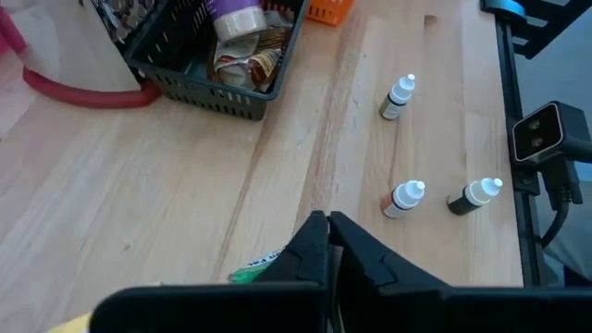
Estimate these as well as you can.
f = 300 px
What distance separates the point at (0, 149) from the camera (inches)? Maybe 8.8in.
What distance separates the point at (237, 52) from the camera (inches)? Maybe 10.7in.
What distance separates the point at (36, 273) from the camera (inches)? Maybe 7.5in.
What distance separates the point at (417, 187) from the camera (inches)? Maybe 8.1in.
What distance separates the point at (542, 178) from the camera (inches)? Maybe 10.6in.
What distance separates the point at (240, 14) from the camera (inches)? Maybe 9.9in.
